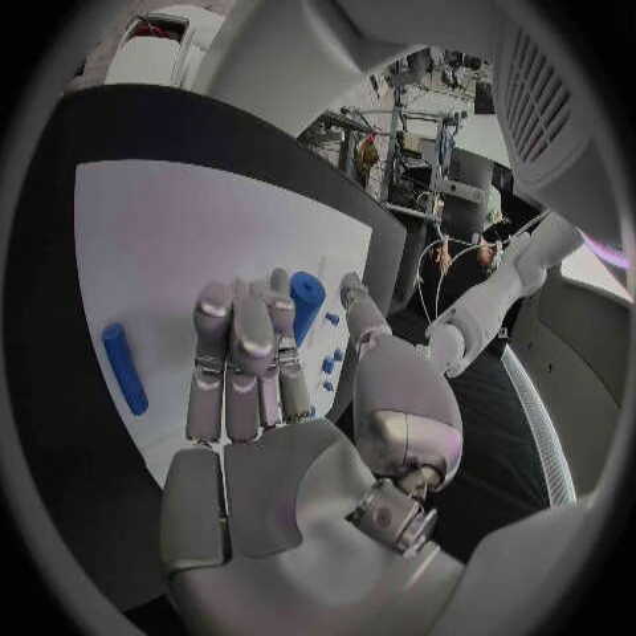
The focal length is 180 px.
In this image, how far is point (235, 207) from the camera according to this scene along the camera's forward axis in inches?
4.54

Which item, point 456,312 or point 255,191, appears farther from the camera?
point 456,312

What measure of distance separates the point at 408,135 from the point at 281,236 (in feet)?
4.632

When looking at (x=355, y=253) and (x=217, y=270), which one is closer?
(x=217, y=270)

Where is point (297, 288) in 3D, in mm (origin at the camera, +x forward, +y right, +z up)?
(158, -14, 21)

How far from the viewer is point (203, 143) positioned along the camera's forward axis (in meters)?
0.082

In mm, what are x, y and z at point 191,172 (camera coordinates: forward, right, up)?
(83, -76, 73)

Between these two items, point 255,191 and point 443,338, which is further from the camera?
point 443,338

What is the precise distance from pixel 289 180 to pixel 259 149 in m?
0.040

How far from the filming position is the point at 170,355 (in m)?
0.106

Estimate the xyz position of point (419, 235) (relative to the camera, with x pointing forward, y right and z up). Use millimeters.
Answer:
(1138, 792, 488)

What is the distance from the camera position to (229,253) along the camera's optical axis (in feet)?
0.408

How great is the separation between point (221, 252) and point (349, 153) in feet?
5.349

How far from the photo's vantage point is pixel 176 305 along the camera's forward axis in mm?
102

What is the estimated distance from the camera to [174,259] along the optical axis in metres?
0.092

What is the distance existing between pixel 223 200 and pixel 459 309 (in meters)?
0.429

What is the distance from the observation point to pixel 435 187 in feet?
2.958

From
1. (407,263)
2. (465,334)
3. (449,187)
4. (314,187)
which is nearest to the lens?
(314,187)

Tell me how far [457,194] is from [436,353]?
3.679ft

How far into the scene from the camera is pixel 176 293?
10.0cm

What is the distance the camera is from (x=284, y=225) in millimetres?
157

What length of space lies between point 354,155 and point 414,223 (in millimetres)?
696

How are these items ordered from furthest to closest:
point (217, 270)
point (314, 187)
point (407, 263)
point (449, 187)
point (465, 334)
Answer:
point (407, 263) → point (449, 187) → point (465, 334) → point (314, 187) → point (217, 270)
